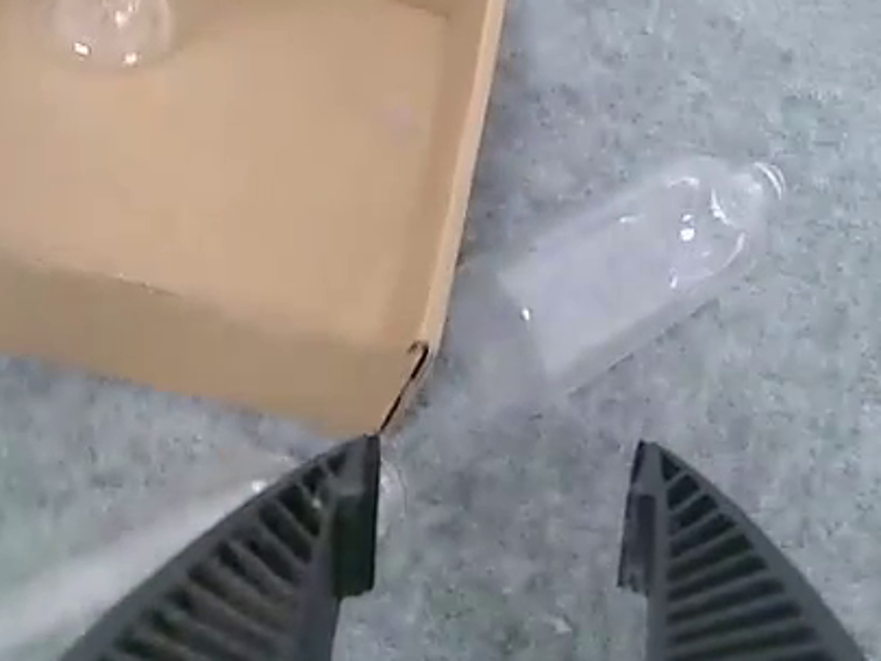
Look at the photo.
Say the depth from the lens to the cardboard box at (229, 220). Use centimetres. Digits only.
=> 27.0
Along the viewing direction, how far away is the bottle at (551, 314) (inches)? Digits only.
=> 10.9
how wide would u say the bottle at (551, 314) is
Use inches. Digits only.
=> 1.7
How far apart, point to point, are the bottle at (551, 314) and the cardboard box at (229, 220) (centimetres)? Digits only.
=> 9.3
